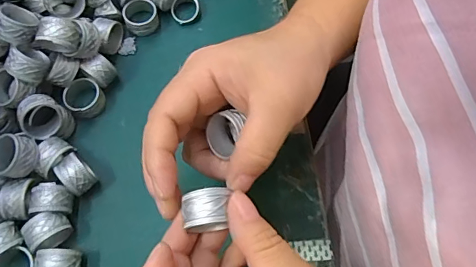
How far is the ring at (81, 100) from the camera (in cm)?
32.5
